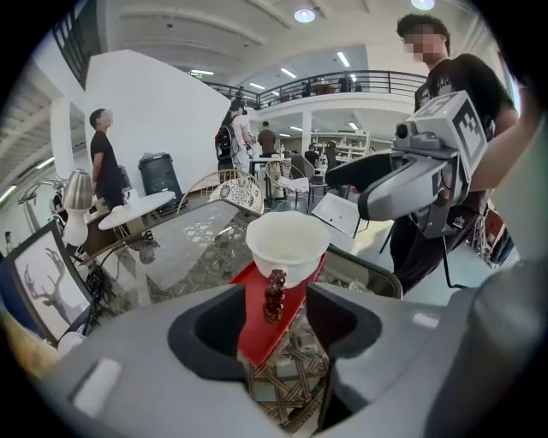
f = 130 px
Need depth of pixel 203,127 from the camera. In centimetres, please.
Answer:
About 242.3 cm.
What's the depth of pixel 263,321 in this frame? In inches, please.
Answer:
It's roughly 5.6 in from the lens.
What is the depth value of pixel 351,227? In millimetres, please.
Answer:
About 1338 mm.
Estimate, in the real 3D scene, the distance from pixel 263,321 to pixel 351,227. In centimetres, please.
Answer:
About 148.1 cm.
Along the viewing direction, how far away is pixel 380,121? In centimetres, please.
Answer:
Roughly 297.5 cm from the viewpoint.
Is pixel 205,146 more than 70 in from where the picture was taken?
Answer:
yes
